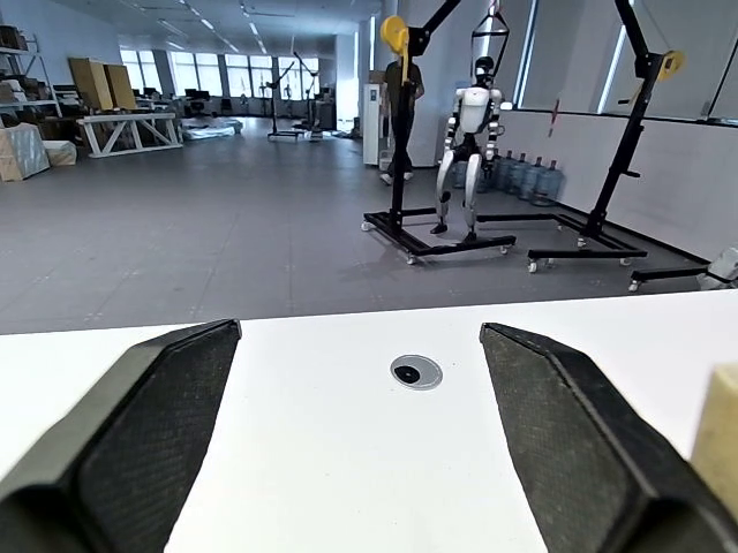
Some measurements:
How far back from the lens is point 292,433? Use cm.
31.9 cm
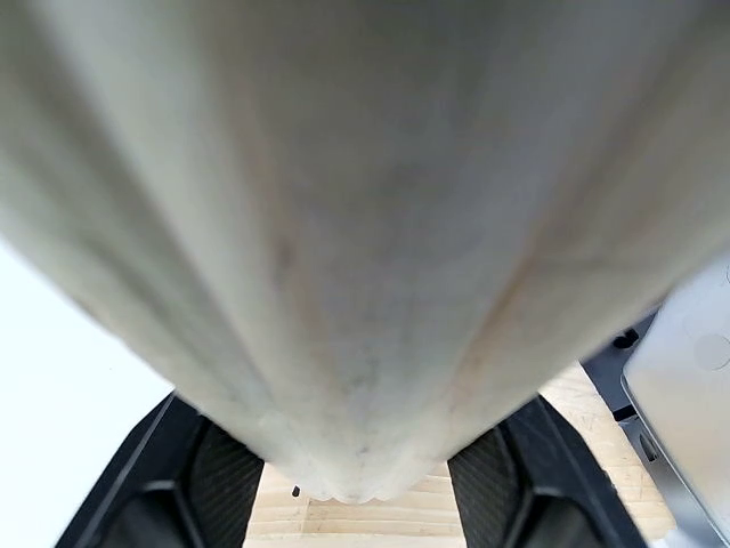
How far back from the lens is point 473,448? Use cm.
7.0 cm
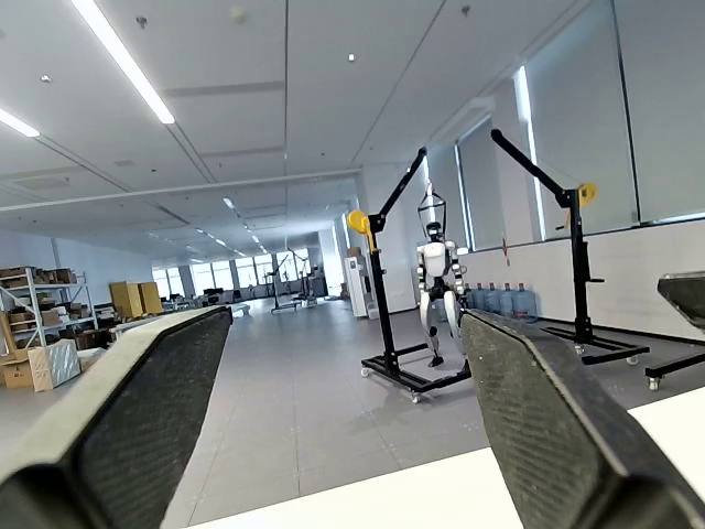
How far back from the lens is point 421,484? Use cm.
39.6 cm
